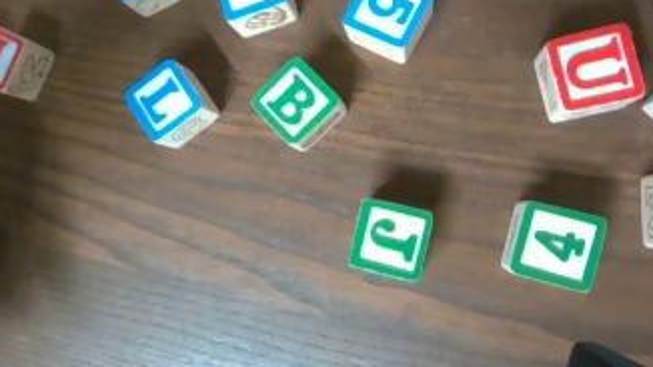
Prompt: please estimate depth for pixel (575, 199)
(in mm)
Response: 305 millimetres

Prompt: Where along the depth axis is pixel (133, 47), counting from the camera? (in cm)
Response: 33.5 centimetres

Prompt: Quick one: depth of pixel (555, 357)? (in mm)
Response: 303 millimetres

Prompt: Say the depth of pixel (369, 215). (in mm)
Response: 285 millimetres

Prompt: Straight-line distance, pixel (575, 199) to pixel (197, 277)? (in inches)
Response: 7.0 inches

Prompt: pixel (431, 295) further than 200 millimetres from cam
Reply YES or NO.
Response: YES

